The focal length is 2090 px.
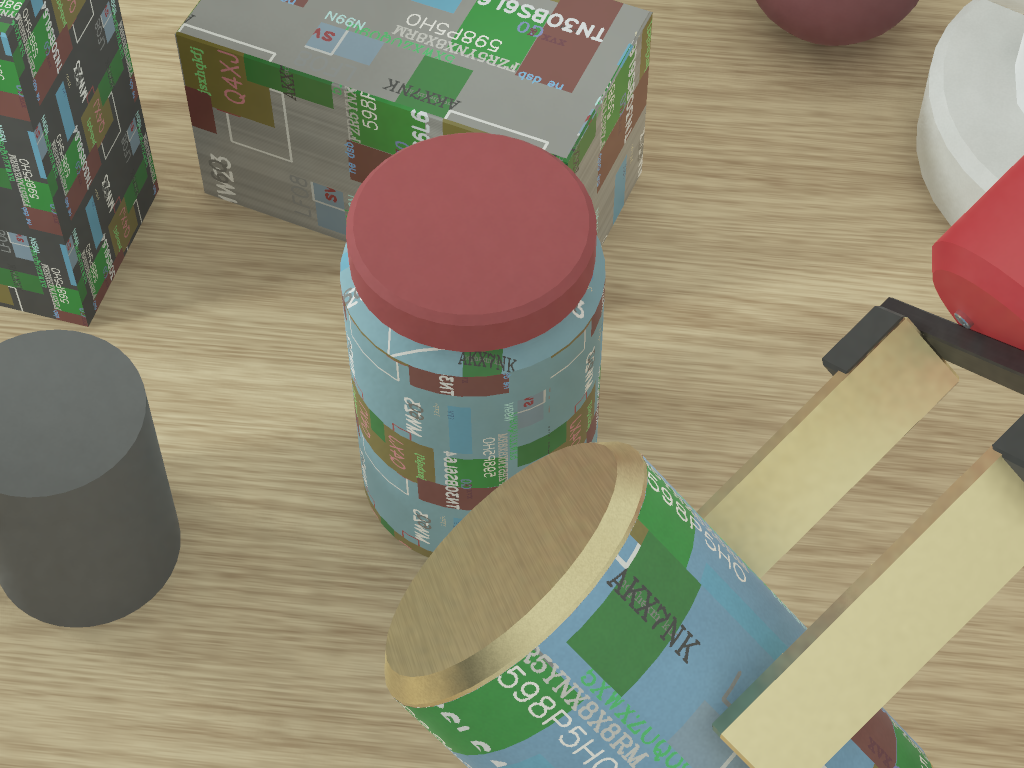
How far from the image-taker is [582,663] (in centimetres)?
41.7

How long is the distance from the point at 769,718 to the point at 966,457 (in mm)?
243

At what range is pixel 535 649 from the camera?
16.31 inches

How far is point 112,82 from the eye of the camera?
647 mm

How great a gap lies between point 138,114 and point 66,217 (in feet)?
0.179

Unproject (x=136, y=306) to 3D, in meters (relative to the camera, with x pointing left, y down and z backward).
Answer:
(0.122, -0.025, -0.680)

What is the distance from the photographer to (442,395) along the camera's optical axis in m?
0.546

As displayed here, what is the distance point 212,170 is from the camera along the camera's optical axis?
0.695 m

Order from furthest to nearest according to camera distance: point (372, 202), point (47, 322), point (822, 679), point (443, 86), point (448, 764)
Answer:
point (47, 322)
point (443, 86)
point (448, 764)
point (372, 202)
point (822, 679)

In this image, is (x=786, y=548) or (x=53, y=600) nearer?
(x=786, y=548)

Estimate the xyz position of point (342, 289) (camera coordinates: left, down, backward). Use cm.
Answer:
(4.5, -2.5, -55.4)

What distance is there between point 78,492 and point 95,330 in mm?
128

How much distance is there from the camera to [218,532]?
630 mm

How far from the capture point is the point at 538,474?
1.527ft

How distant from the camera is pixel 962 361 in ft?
1.607

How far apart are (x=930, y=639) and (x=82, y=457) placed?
0.797ft

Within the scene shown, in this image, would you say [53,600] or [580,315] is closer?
[580,315]

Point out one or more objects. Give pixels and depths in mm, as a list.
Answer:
- jar (468, 324): 525 mm
- cylinder (80, 482): 556 mm
